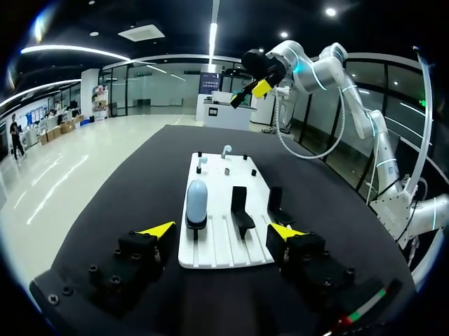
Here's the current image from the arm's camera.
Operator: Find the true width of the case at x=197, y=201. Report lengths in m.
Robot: 0.023
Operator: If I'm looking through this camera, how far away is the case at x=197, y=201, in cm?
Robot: 16.1
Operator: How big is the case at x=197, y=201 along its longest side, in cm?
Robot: 5.8
